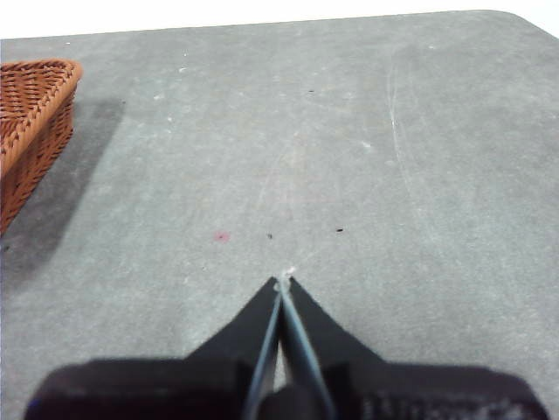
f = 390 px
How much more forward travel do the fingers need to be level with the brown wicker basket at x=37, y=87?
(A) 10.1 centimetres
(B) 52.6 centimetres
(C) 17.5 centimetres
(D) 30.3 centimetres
D
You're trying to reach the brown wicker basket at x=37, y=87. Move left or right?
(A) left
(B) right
A
